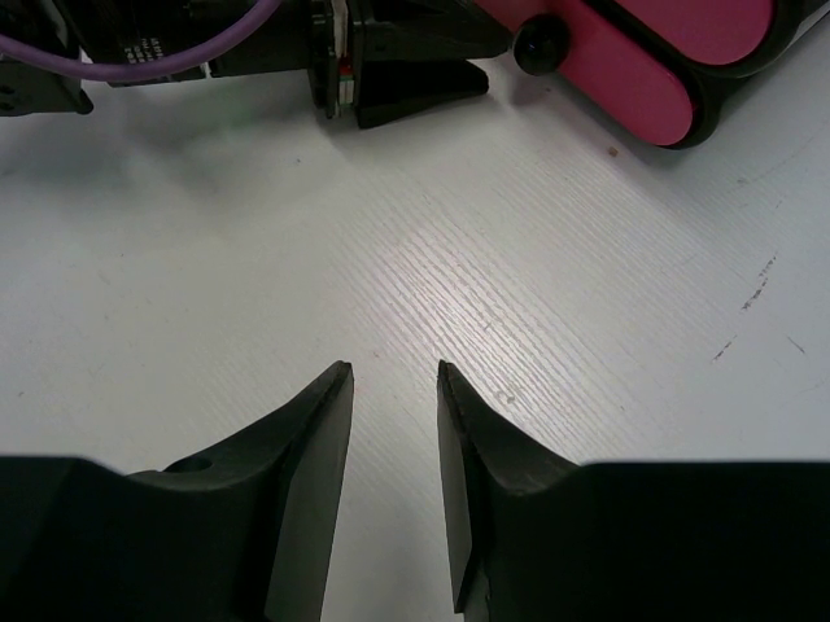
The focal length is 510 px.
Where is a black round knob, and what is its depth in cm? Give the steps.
Location: (542, 38)
Edge pixels: (518, 32), (565, 56)
Apparent size = sqrt((565 - 518)^2 + (56 - 32)^2) = 53 px
Actual size ≈ 2.9 cm
Depth = focal length * actual size / apparent size = 510 * 2.9 / 53 = 27.9 cm
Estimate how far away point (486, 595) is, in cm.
7.0
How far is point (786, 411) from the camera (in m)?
0.256
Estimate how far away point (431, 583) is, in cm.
24.8
